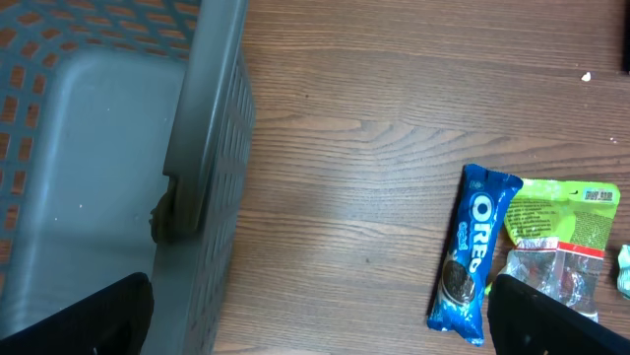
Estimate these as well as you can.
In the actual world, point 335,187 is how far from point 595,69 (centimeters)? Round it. Looks like 37 cm.
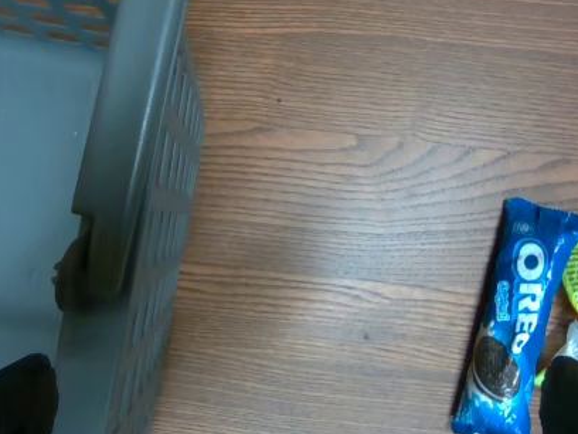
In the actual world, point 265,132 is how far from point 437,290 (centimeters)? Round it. Looks like 20 cm.
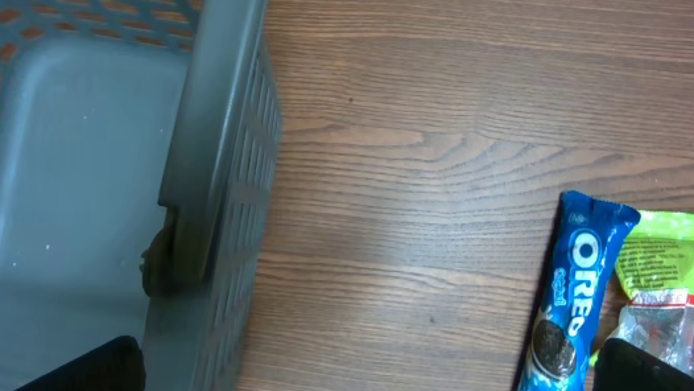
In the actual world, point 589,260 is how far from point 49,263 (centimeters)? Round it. Looks like 47 cm.
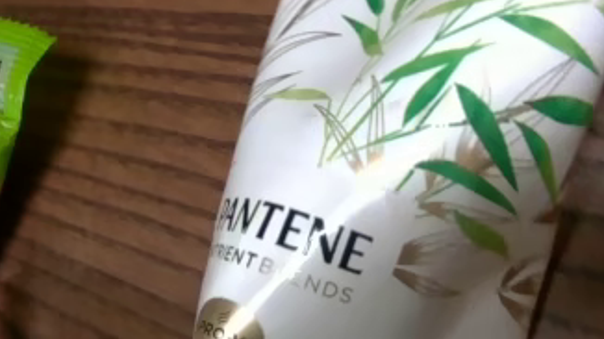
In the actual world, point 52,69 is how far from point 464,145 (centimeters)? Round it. Looks like 13 cm.
